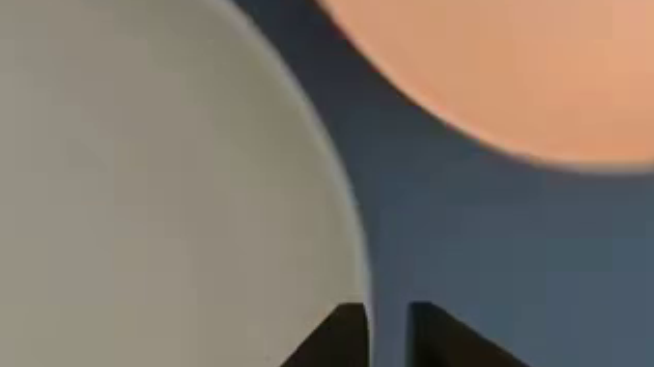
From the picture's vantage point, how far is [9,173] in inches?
5.63

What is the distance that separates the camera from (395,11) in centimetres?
14.2

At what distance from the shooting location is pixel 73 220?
150mm

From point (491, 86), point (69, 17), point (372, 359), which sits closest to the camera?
point (69, 17)

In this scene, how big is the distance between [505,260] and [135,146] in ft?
0.347

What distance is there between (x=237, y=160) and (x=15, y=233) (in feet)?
0.170

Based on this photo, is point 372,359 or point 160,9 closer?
point 160,9

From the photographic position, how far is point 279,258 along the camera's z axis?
6.25 inches

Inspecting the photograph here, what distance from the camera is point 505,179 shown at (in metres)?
0.180

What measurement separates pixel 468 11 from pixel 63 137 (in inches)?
3.61

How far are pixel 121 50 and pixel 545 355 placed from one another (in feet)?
0.502

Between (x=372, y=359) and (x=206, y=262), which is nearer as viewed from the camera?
(x=206, y=262)

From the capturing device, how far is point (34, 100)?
13.9 centimetres

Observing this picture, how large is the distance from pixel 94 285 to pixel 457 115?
92mm

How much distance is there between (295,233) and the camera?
15.7cm

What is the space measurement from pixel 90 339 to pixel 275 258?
0.049m

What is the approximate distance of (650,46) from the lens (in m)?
0.167

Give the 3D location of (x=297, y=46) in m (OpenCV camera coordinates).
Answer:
(-0.007, -0.030, 0.151)

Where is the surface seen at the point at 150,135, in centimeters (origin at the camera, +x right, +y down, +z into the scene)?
(-3.8, -1.0, 14.6)

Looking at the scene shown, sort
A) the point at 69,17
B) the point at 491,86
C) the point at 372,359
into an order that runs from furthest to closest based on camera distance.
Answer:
1. the point at 372,359
2. the point at 491,86
3. the point at 69,17

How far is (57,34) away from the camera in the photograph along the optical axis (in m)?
0.134

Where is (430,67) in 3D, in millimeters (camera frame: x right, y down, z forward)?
(22, -25, 148)

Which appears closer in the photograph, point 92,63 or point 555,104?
point 92,63
